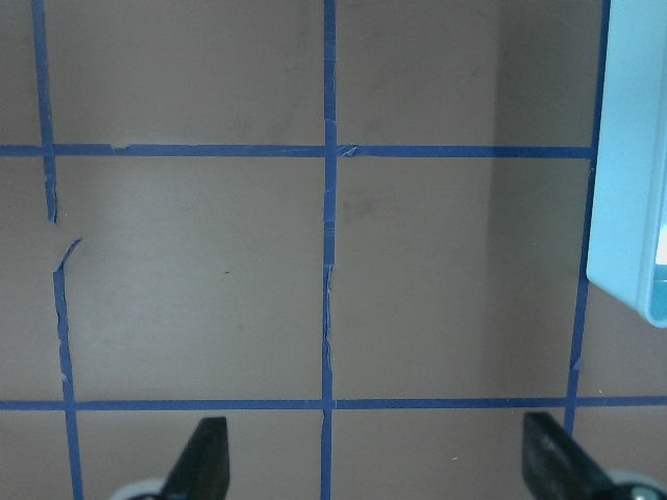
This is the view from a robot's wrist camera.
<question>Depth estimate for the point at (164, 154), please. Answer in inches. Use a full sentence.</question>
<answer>In camera coordinates, the point at (164, 154) has a depth of 16.6 in.</answer>
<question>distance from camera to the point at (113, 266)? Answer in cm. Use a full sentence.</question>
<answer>From where the picture was taken, the point at (113, 266) is about 43.8 cm away.</answer>
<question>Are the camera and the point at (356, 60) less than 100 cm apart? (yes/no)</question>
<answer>Yes</answer>
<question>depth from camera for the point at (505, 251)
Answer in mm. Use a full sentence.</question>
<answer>The camera sees the point at (505, 251) at a depth of 445 mm.</answer>
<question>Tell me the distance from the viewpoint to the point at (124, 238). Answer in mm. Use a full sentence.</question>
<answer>From where the picture was taken, the point at (124, 238) is about 434 mm away.</answer>
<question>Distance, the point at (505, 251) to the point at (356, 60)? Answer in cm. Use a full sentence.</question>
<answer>The vector from the point at (505, 251) to the point at (356, 60) has a length of 21.7 cm.</answer>
